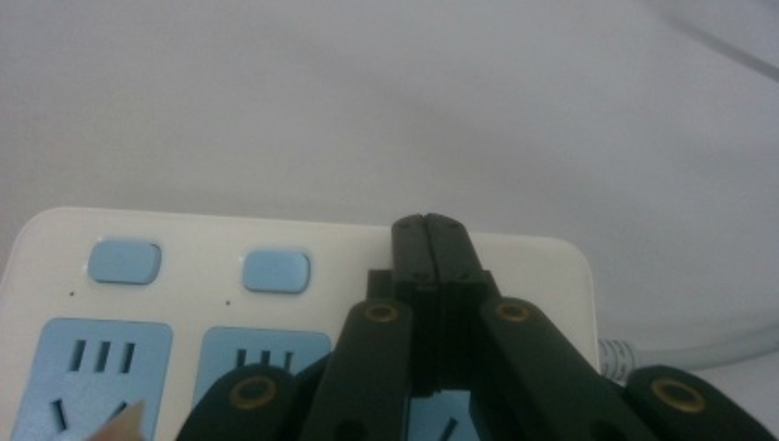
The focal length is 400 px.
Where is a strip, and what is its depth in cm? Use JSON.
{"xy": [186, 241], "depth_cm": 11.3}
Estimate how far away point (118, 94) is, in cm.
15.6
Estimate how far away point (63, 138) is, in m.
0.149
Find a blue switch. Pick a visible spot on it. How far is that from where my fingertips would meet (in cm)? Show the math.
Where the fingertips would meet: at (420, 243), depth ≈ 11.2 cm
Blue switch: at (278, 271), depth ≈ 11.1 cm
Forward = object depth - fingertip depth = 11.1 - 11.2 = -0.1 cm
Right of the fingertips ≈ -4.0 cm
Down from the fingertips ≈ 0.8 cm
Straight-line distance = sqrt(forward^2 + right^2 + down^2) = sqrt((-0.1)^2 + (-4.0)^2 + 0.8^2) = 4.1 cm
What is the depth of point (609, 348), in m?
0.124
